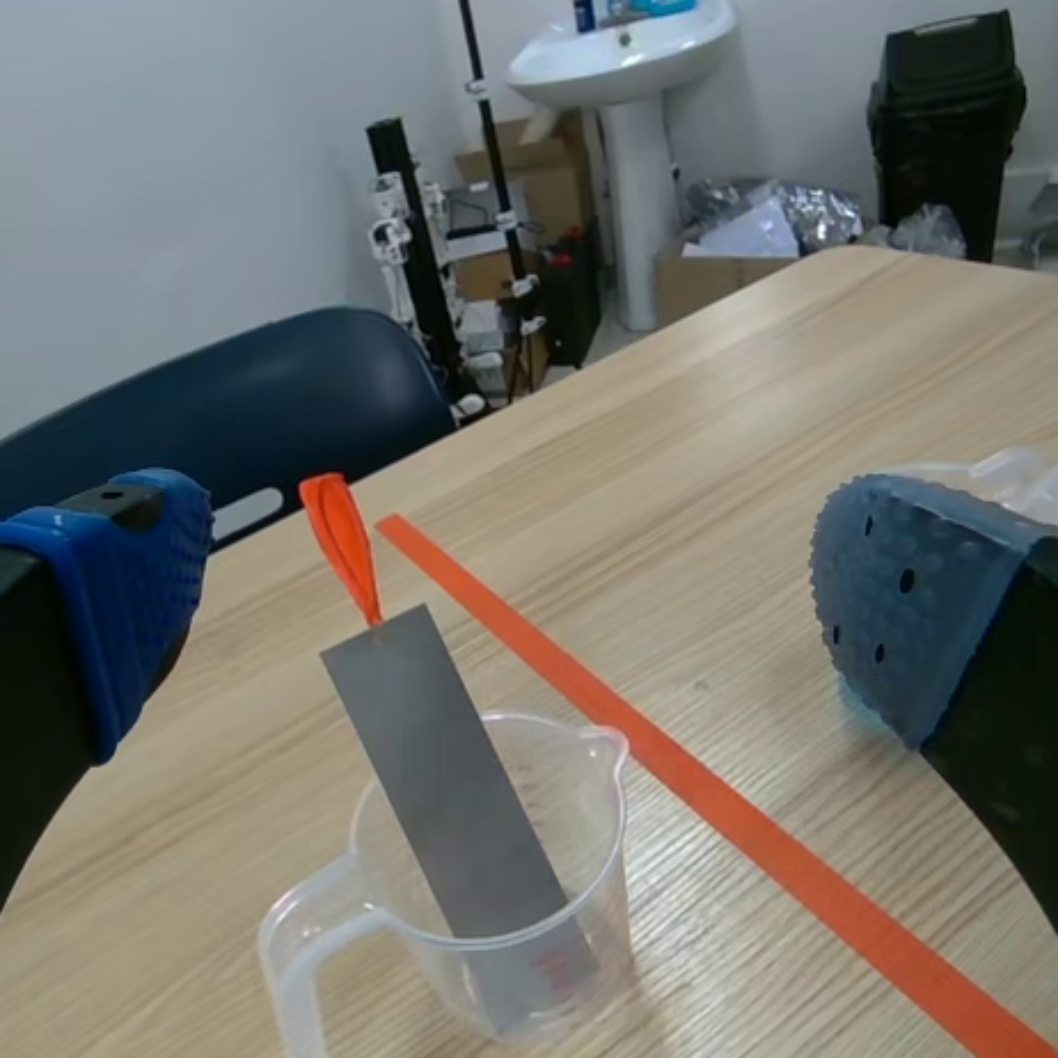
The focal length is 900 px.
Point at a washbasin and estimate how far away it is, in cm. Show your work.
Location: (626, 62)
Opposite edges: (509, 81), (732, 31)
Size in the image = sqrt((732 - 509)**2 + (81 - 31)**2) = 229 px
Physical size ~ 52.4 cm
Distance = focal length * physical size / size in the image = 900 * 52.4 / 229 = 205.9 cm
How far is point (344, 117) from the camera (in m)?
1.95
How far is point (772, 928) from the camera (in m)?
0.33
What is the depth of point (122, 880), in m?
0.42
